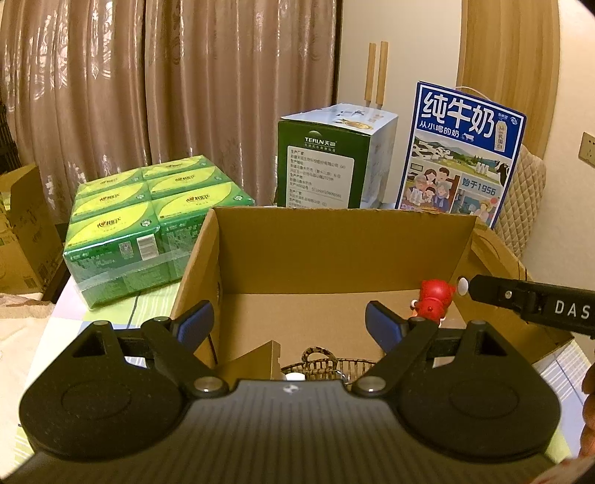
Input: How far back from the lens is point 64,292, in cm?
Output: 31.5 cm
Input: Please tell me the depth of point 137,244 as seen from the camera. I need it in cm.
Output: 29.9 cm
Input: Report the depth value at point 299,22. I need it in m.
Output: 0.986 m
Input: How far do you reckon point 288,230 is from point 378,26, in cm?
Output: 86.5 cm
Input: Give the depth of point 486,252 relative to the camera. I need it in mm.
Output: 280 mm
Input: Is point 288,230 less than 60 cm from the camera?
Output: yep
